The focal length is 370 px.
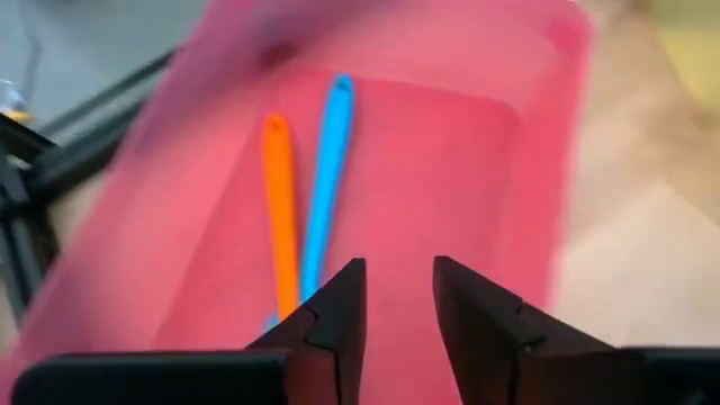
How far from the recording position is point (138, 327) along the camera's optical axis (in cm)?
19.7

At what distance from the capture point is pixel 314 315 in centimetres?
7.0

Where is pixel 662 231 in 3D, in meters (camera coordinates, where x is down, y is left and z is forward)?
(0.013, -0.155, 0.186)

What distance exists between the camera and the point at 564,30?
0.172 metres

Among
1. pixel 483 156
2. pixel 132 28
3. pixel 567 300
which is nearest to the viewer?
pixel 567 300

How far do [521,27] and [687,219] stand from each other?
5.22 inches

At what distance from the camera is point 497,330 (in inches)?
2.56

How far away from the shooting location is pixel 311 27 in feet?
0.732

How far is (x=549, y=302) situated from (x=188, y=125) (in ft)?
0.711

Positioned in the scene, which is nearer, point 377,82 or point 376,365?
point 376,365

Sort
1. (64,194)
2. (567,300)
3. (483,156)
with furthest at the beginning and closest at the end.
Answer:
(64,194)
(483,156)
(567,300)

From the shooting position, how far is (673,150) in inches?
7.92

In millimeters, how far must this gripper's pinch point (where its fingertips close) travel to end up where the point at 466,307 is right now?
33

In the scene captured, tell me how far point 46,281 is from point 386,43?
24.2cm

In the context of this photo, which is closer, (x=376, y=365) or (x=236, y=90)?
(x=376, y=365)

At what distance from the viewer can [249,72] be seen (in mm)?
235

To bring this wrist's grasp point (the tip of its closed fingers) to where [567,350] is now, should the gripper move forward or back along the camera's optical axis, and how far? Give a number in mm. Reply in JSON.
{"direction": "back", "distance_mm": 53}

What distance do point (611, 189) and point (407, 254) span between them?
4.62 inches

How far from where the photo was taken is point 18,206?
21.6 cm

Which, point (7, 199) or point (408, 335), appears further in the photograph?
point (7, 199)

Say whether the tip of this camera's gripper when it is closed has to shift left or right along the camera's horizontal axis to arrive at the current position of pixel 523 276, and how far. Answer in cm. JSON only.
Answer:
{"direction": "right", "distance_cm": 7.3}

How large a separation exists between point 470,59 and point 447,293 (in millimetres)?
175

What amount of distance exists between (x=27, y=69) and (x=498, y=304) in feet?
7.324

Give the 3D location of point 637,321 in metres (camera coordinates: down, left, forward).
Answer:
(0.055, -0.132, 0.173)

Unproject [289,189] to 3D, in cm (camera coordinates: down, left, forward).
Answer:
(-1.0, 4.3, 21.4)

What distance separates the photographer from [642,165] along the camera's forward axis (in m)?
0.200

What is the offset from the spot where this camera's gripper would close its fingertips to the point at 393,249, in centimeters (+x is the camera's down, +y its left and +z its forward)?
(0.4, -0.6, 9.0)
